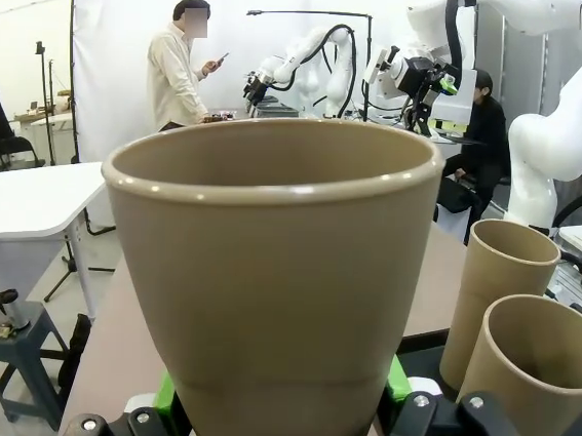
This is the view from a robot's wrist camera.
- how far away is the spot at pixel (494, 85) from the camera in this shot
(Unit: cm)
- 332.9 cm
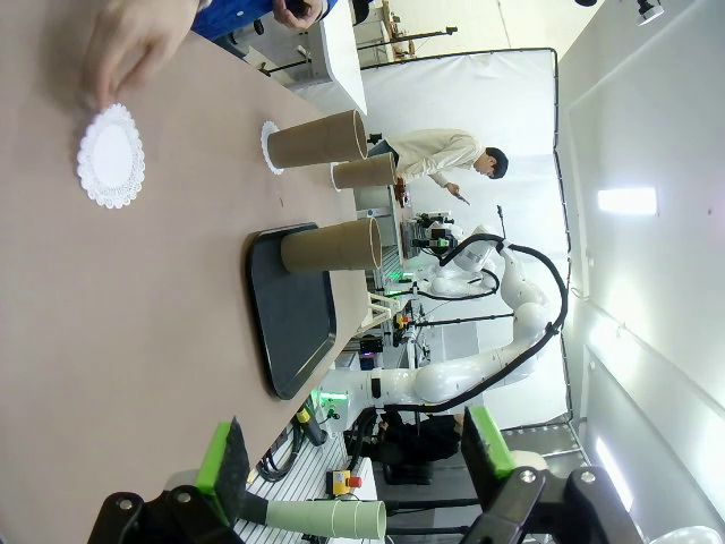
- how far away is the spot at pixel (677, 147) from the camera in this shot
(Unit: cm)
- 191.7 cm
